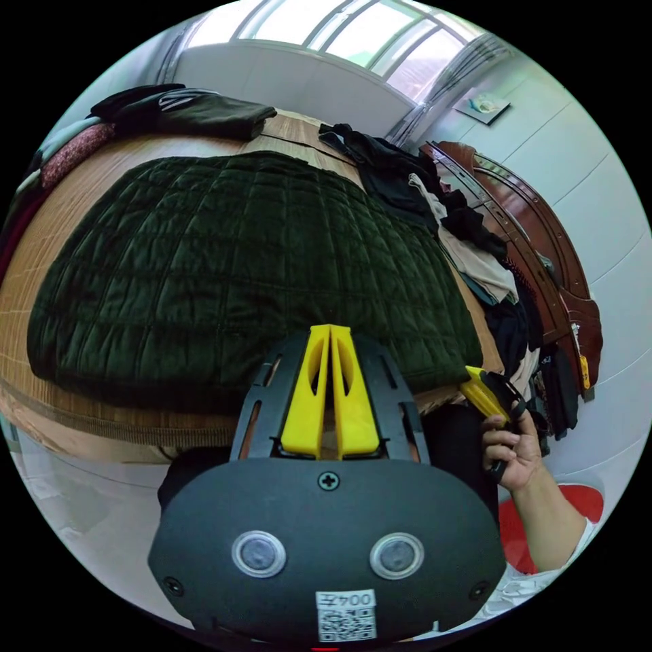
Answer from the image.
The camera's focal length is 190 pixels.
1. Which would the camera see as farther away: the spot at pixel (490, 287) or the spot at pixel (208, 241)?
the spot at pixel (490, 287)
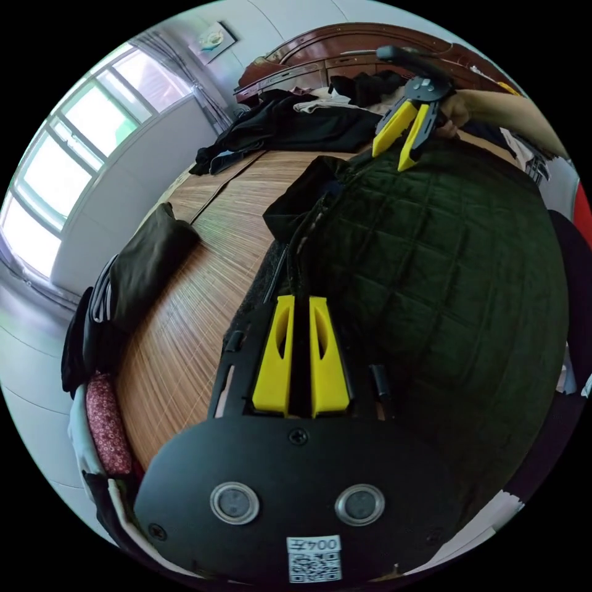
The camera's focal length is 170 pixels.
2. Which would the camera see as farther away: the spot at pixel (250, 294) or the spot at pixel (401, 293)?
the spot at pixel (250, 294)
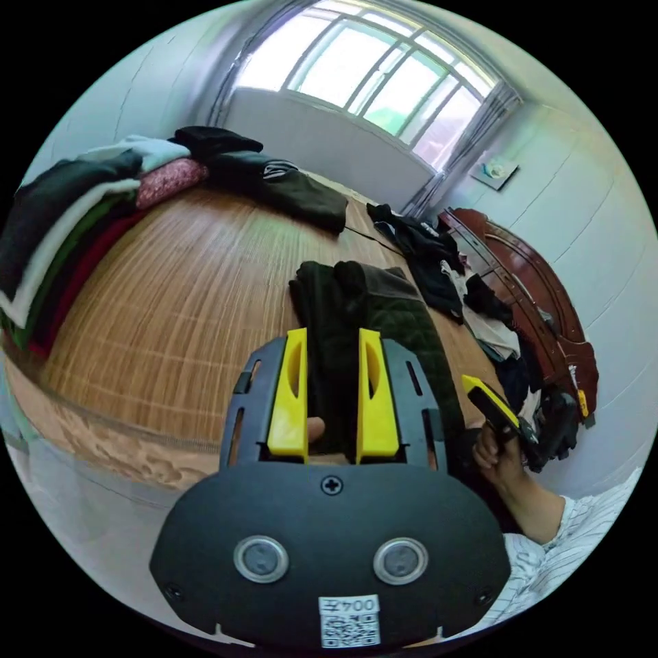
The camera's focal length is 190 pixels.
3. Which would the camera see as farther away: the spot at pixel (244, 184) or the spot at pixel (380, 256)?
the spot at pixel (380, 256)
